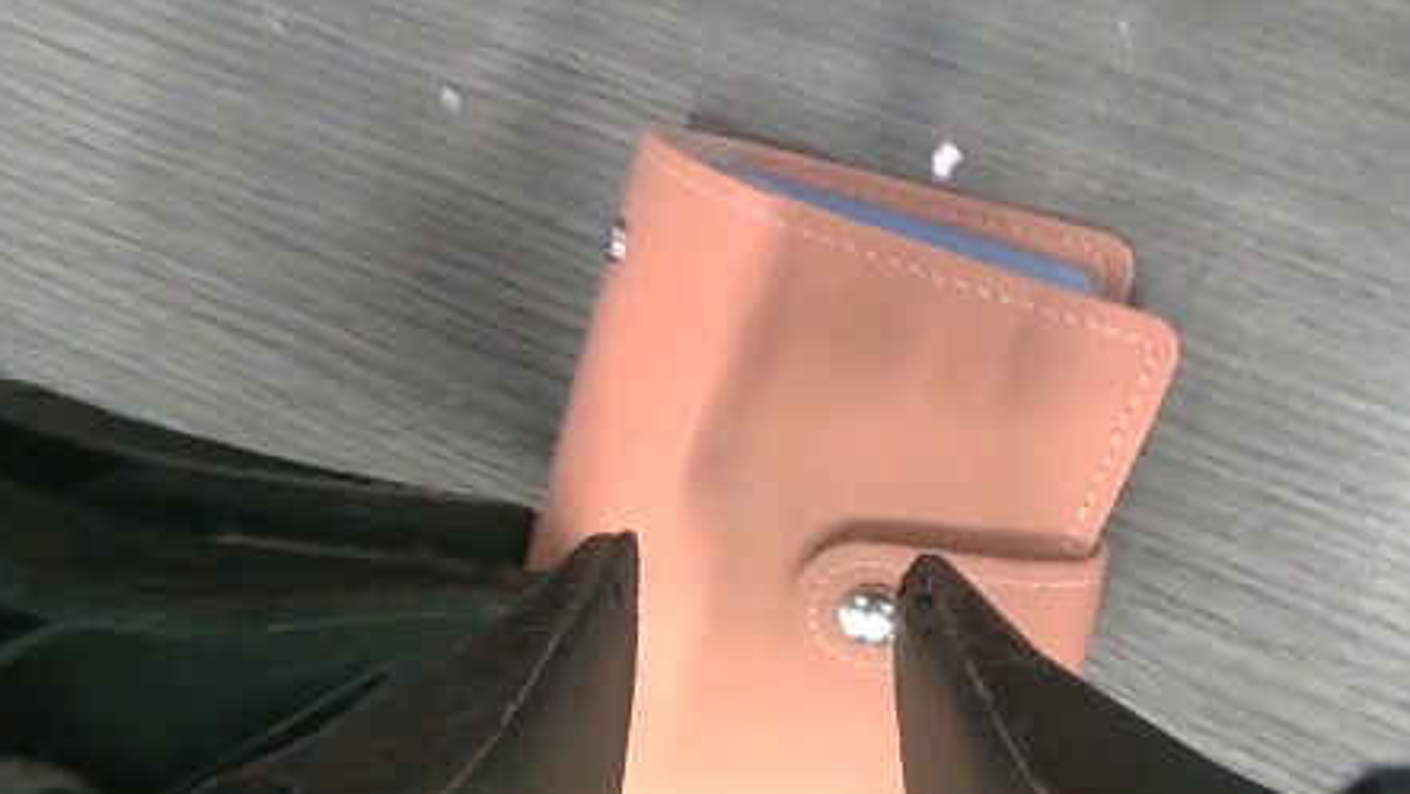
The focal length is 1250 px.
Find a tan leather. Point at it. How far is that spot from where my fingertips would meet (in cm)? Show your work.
Where the fingertips would meet: at (759, 580), depth ≈ 14.9 cm
Tan leather: at (818, 400), depth ≈ 16.9 cm
Ahead = object depth − fingertip depth = 16.9 − 14.9 = 2.0 cm
Right of the fingertips ≈ 0.8 cm
Down from the fingertips ≈ -2.2 cm
Total distance = √(ahead² + right² + down²) = √(2.0² + 0.8² + (-2.2)²) = 3.1 cm
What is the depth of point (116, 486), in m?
0.14
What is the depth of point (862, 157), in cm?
18.5
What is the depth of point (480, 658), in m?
0.10
